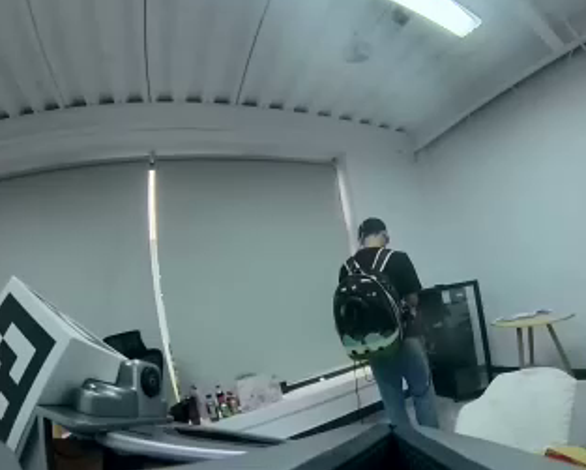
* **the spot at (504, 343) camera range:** 2.07 metres
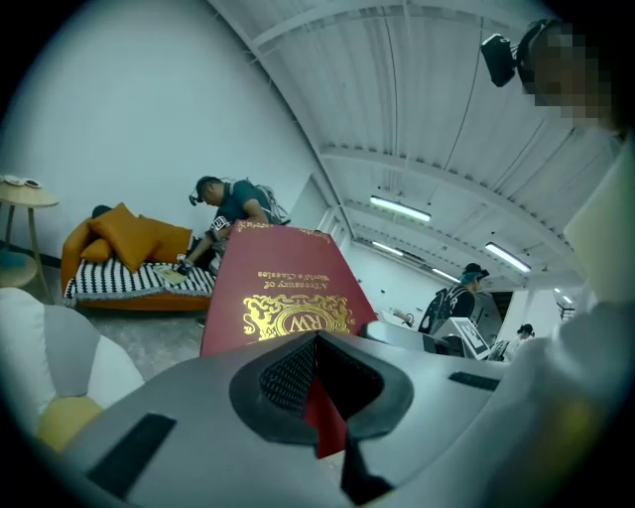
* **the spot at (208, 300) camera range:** 1.13 metres
